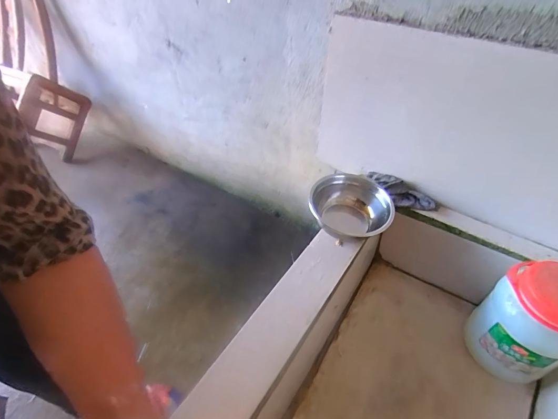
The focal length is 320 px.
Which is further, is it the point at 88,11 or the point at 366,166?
the point at 88,11

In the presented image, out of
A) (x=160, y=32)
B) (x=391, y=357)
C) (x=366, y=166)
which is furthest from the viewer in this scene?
(x=160, y=32)

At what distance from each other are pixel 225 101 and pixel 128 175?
0.71 meters

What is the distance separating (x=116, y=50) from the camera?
4.063ft

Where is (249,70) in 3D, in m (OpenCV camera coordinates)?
(-0.088, -0.409, 0.941)

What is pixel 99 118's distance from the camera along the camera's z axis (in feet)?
5.60

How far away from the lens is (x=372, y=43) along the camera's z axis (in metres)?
0.70

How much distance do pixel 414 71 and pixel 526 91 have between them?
0.21 m

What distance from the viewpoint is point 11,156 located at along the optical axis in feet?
0.71

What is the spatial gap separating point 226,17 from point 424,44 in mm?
512

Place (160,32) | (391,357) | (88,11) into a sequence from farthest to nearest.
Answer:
(88,11)
(160,32)
(391,357)

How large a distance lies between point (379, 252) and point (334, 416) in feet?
1.48

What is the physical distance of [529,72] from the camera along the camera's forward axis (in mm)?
591

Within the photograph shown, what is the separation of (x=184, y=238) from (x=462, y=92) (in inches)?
39.76

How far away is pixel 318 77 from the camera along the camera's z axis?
844mm

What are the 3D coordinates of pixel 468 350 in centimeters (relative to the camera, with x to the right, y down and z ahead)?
(46.0, 34.2, 78.4)

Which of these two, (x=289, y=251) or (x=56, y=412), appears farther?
(x=289, y=251)

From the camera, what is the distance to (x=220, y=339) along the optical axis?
979 mm

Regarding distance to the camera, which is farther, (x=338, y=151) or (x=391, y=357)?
(x=338, y=151)

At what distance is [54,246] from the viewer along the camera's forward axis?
0.866 feet

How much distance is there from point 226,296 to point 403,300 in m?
0.55

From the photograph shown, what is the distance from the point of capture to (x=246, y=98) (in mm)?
1022

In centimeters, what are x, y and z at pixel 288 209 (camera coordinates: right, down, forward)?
(3.9, 0.1, 124.5)
